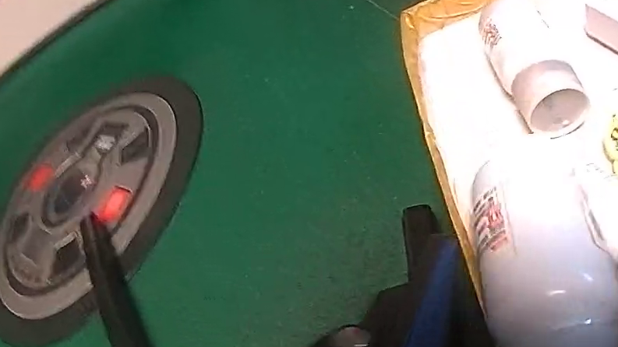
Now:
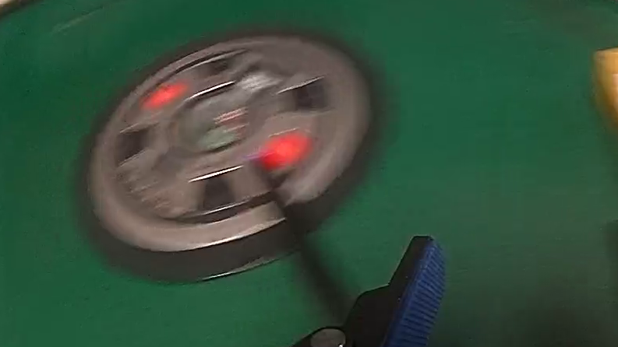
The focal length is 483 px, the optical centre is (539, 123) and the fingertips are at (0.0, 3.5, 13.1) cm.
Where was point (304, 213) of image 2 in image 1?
[122, 263]
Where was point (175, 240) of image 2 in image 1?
[43, 307]
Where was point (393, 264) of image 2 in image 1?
[182, 301]
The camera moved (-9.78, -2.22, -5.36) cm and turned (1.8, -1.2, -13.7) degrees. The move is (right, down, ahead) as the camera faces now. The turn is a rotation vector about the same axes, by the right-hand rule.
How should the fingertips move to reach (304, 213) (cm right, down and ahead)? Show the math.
In image 1: (122, 263)
Lens distortion: too large to triangulate
Depth ≈ 22.5 cm
Right of the camera ≈ -12.1 cm
Down from the camera ≈ 4.6 cm
Offset = (right, down, depth) − fingertips = (-12.1, 4.6, 22.5) − (0.0, 3.5, 13.1) = (-12.1, 1.1, 9.4) cm
Between the fingers? no
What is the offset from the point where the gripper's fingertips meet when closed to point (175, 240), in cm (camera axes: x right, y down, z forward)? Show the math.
In image 1: (43, 307)
Lens distortion: too large to triangulate
Depth ≈ 19.5 cm
Right of the camera ≈ -19.1 cm
Down from the camera ≈ 6.1 cm
Offset = (right, down, depth) − fingertips = (-19.1, 6.1, 19.5) − (0.0, 3.5, 13.1) = (-19.1, 2.6, 6.4) cm
Between the fingers? no
